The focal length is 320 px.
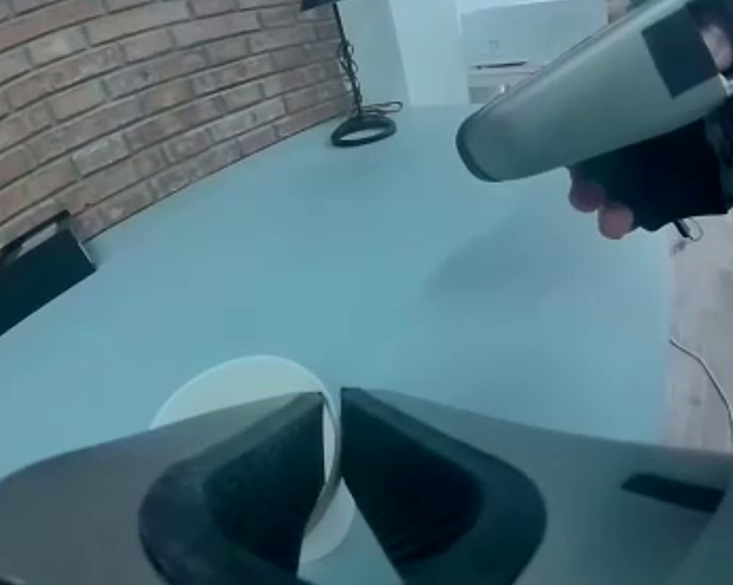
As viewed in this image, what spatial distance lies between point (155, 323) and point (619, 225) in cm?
36.4

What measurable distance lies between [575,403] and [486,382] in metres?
0.054

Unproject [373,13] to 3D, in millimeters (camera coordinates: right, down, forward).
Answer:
(42, -773, 697)

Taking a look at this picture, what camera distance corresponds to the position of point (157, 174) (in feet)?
1.875

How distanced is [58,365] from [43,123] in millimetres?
480

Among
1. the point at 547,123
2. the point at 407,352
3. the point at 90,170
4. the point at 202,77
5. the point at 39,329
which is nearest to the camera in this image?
the point at 547,123

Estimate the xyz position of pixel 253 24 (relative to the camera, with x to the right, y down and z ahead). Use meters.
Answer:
(-0.268, -0.655, 0.587)

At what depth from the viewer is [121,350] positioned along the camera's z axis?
0.262m

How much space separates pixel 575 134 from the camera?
0.072m

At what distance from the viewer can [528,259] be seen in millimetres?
270

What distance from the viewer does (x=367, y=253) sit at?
32.0 centimetres

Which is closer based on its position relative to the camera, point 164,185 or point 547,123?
point 547,123

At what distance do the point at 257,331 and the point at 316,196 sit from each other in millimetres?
257

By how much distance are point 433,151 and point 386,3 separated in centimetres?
56.3

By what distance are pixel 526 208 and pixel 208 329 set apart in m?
0.345

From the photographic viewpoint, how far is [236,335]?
0.262 meters

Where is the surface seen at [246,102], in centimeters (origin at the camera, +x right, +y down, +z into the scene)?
(-29.0, -46.2, 66.2)

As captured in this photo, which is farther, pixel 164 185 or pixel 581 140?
pixel 164 185

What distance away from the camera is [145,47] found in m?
0.441

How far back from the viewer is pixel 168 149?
22.35 inches

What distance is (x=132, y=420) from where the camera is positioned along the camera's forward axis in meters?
0.205

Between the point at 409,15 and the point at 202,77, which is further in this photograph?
the point at 409,15

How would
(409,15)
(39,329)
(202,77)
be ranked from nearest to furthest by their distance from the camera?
(39,329), (202,77), (409,15)
